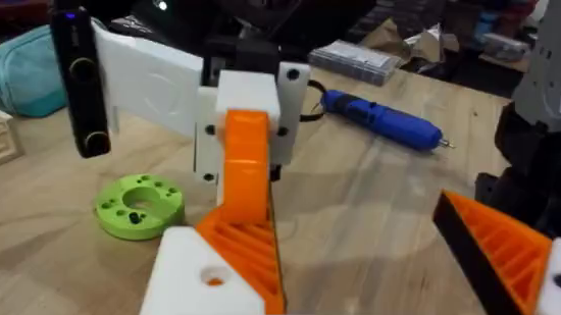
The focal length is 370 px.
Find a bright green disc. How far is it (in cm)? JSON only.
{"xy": [139, 207], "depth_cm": 40.4}
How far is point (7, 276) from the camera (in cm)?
32.1
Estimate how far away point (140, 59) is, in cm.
26.5
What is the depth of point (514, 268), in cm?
12.2
